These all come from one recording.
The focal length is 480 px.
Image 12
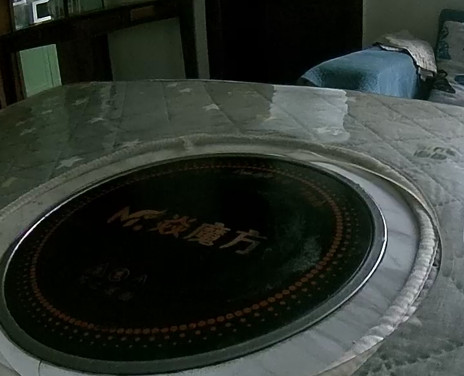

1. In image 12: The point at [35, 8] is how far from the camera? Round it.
It's about 453 cm away.
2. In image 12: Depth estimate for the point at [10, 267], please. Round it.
Close to 28 cm.
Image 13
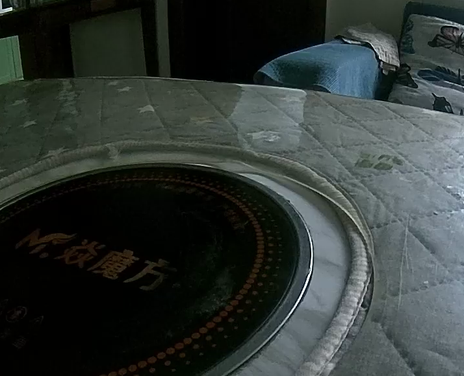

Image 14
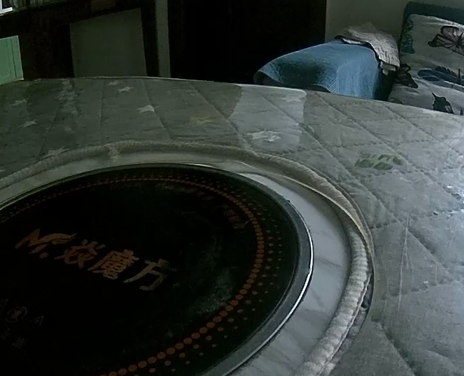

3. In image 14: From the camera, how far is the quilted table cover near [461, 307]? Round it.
19 cm from the camera.
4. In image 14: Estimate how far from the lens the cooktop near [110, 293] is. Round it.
22 cm.
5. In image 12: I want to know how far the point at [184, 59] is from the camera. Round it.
263 cm from the camera.
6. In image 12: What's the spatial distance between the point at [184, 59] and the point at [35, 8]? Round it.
Estimated: 290 cm.
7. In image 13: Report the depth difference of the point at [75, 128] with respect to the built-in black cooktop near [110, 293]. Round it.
Roughly 24 cm farther from the camera.
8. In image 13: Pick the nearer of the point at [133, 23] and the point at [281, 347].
The point at [281, 347] sits closer.
